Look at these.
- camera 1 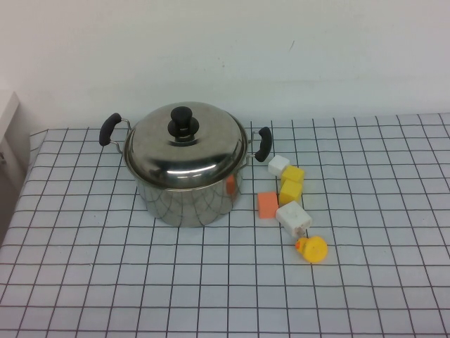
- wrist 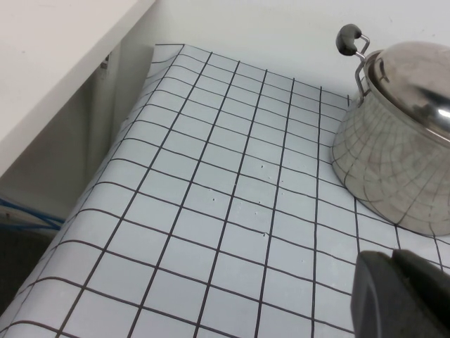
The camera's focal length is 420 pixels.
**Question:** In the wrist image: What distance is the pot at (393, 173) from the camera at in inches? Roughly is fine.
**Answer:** 19

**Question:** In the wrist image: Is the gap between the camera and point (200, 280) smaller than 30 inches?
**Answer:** Yep.

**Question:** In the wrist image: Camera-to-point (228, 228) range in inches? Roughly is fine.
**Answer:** 17

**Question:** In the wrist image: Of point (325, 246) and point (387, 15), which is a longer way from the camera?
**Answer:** point (387, 15)

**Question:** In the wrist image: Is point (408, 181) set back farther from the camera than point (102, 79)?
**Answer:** Nope.

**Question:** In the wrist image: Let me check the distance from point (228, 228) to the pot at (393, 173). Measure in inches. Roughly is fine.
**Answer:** 8

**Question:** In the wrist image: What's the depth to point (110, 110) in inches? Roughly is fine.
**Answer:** 31

